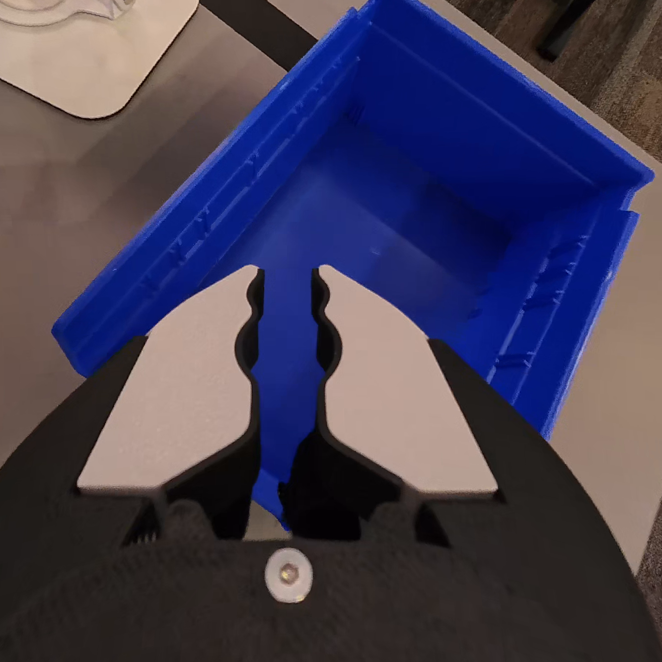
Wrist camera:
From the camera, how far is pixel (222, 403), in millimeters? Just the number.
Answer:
77
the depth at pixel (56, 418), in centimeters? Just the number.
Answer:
7.1
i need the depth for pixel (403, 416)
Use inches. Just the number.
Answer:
3.1
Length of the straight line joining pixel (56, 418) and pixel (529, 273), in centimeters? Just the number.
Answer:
30.5
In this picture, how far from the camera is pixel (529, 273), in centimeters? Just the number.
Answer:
30.0
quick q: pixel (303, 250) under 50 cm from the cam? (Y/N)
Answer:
Y.
